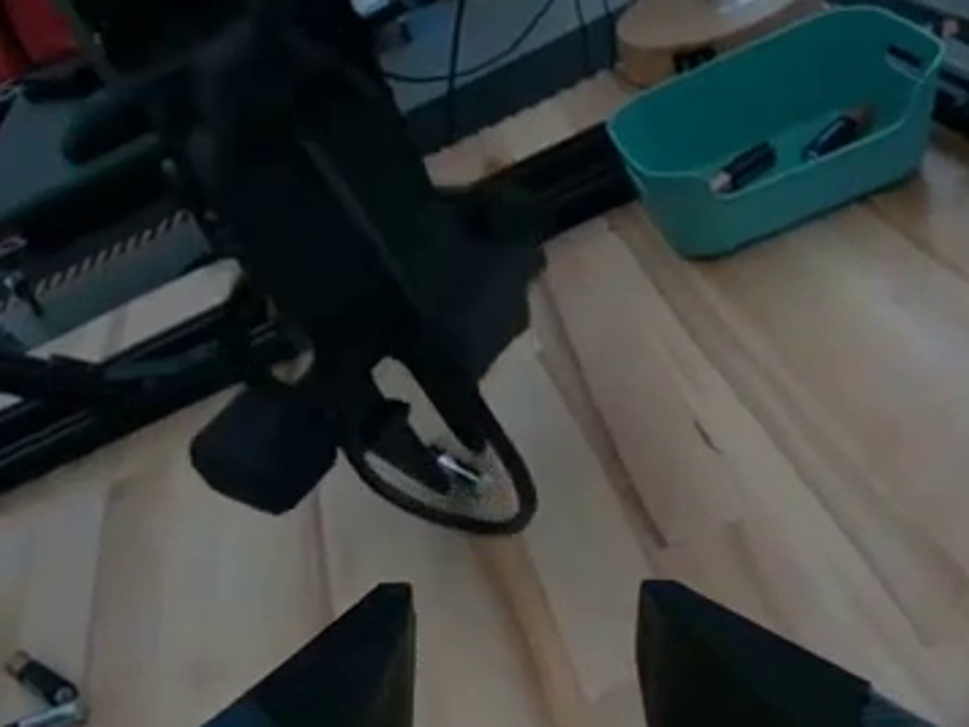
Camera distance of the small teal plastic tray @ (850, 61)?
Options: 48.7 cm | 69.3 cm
48.7 cm
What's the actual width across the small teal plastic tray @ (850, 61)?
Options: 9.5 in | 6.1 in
6.1 in
